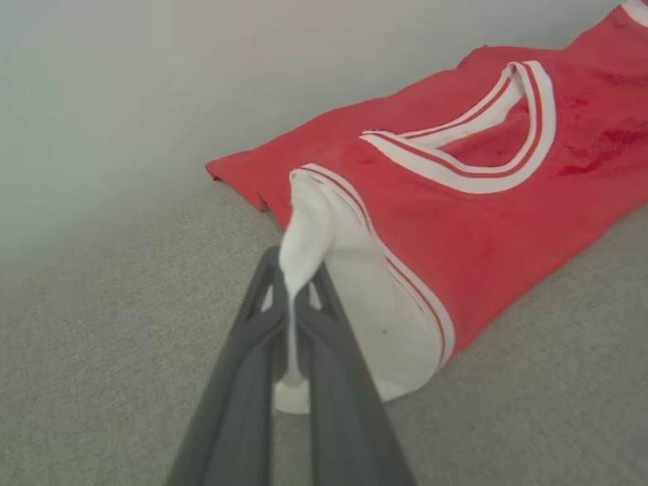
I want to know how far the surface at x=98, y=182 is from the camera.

Roughly 44.1 cm.

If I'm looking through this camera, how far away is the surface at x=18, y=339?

Roughly 24.7 cm.

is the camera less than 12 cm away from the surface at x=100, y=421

No.

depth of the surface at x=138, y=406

Roughly 20.6 cm.

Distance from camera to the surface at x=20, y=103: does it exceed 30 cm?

Yes.

